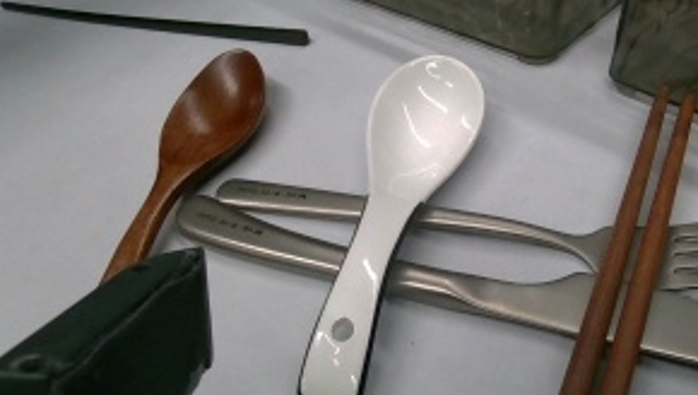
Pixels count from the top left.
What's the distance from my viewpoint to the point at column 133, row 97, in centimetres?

26.9 centimeters.

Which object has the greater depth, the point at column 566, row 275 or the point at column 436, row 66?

The point at column 436, row 66.

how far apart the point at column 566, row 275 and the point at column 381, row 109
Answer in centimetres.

9.1 centimeters.

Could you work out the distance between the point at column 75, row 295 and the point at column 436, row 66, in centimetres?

15.0 centimeters.

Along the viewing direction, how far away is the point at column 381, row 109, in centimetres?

19.5 centimeters.

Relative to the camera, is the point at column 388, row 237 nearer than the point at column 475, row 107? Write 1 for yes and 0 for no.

1

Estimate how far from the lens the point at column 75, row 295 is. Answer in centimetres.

18.4 centimeters.

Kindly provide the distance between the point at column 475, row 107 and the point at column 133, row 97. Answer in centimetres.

17.2 centimeters.

